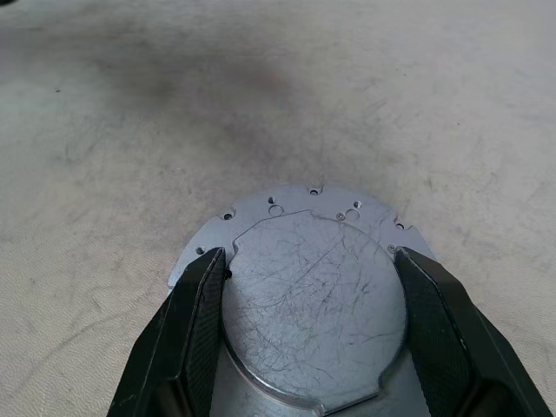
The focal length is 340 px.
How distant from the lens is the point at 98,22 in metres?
0.231

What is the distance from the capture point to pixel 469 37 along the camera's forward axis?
0.233m

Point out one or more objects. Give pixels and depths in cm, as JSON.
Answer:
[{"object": "lid", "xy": [308, 300], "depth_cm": 9.5}, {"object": "housing", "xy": [261, 213], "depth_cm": 11.6}]

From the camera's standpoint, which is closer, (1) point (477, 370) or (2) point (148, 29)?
(1) point (477, 370)

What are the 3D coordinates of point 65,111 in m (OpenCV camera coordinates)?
(-0.108, -0.051, 0.176)

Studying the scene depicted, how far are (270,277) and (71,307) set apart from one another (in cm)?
7.1

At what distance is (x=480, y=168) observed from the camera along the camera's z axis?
16.0 cm

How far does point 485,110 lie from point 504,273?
0.102m

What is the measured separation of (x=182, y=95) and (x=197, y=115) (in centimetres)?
1.8

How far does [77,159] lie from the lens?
0.515 ft

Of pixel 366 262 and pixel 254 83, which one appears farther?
pixel 254 83

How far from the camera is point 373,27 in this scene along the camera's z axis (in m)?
0.239

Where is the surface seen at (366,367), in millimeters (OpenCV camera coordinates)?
(23, 40, 86)

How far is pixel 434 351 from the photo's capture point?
3.02 inches

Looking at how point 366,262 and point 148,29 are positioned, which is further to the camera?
point 148,29

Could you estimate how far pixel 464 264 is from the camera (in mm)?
131

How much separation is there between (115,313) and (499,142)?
190 millimetres

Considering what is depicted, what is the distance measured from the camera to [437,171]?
0.159 m
